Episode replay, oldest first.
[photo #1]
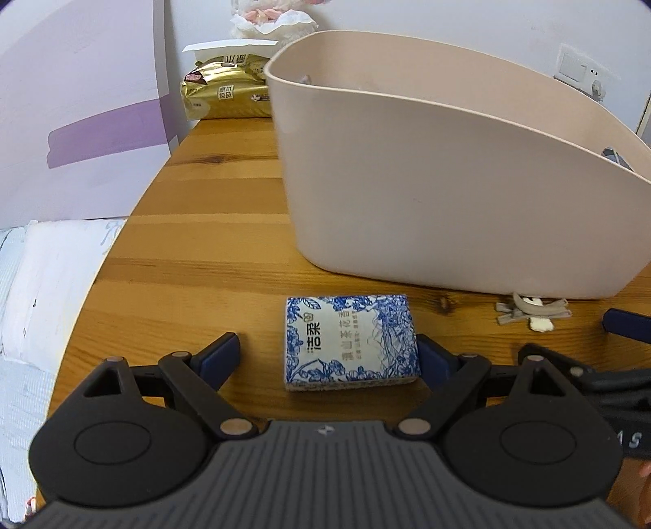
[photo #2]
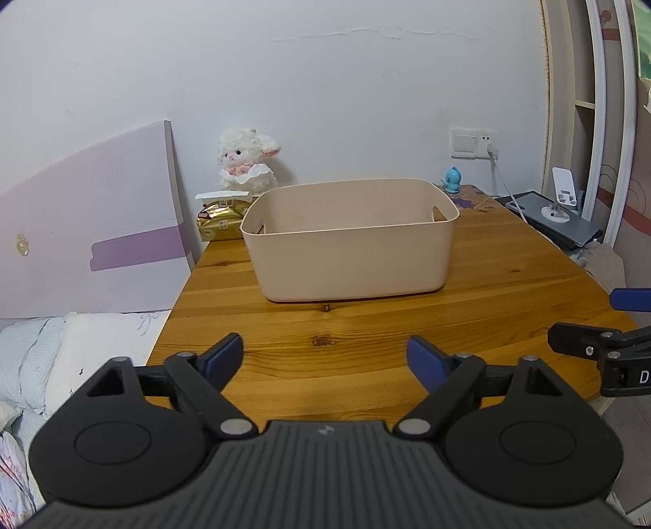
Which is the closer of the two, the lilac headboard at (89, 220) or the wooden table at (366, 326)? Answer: the wooden table
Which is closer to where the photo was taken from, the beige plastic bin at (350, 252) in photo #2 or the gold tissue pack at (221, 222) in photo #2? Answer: the beige plastic bin
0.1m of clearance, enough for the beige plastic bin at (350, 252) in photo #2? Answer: no
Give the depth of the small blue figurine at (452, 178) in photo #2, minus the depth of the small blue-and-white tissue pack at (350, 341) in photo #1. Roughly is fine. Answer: 0.63m
